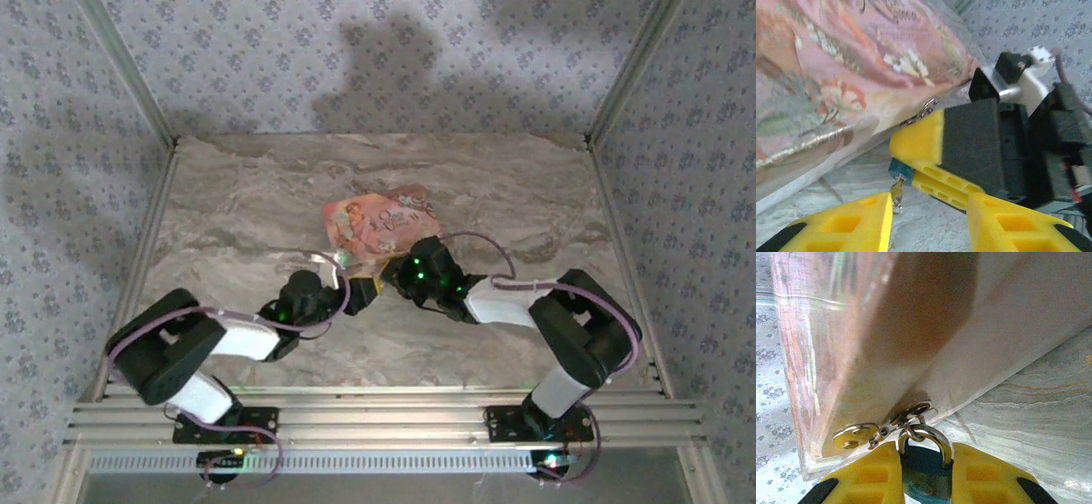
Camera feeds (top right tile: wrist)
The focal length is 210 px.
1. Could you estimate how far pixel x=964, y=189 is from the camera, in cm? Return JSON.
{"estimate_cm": 11}
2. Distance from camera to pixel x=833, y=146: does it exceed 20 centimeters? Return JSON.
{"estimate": false}
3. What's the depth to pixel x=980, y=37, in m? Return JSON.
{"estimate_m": 0.72}
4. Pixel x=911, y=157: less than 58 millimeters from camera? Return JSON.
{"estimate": false}
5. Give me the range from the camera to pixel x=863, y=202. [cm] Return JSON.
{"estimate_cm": 8}
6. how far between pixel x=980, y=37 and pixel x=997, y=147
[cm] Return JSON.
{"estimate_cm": 71}
